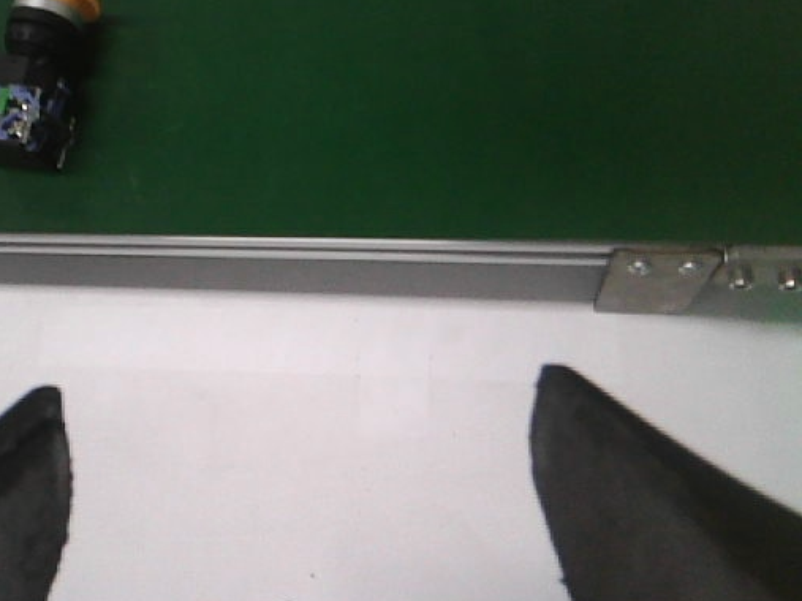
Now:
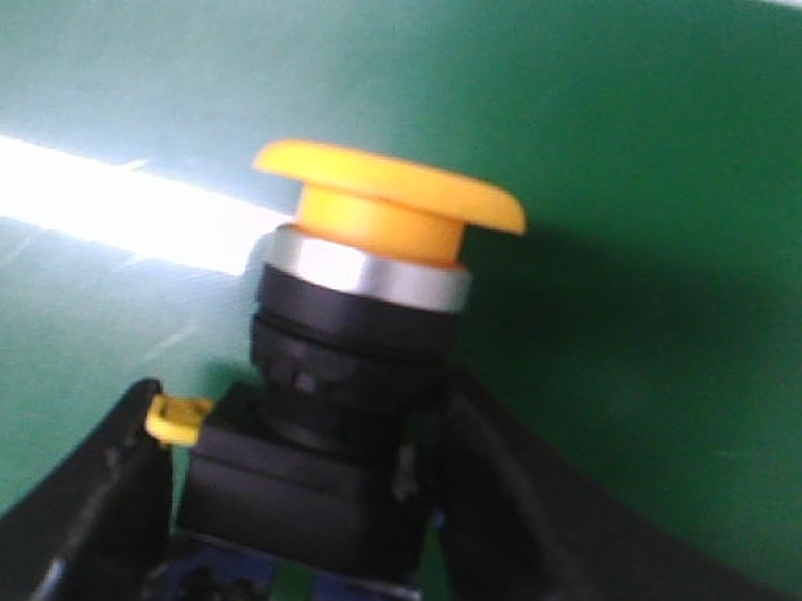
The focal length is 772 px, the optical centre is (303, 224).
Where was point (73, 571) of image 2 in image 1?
on the gripper
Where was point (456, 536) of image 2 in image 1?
on the gripper
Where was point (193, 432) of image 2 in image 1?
on the gripper
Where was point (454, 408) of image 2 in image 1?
on the gripper
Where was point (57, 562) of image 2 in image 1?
on the gripper
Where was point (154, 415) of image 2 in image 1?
on the gripper
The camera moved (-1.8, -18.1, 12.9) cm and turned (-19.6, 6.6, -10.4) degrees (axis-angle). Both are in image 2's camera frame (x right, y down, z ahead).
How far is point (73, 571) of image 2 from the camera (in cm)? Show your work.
In image 1: it moves with the camera, so can't triangulate
Depth by eye ≈ 7.1 cm
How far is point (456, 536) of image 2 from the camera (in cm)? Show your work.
In image 1: it moves with the camera, so can't triangulate
Depth by eye ≈ 7.6 cm
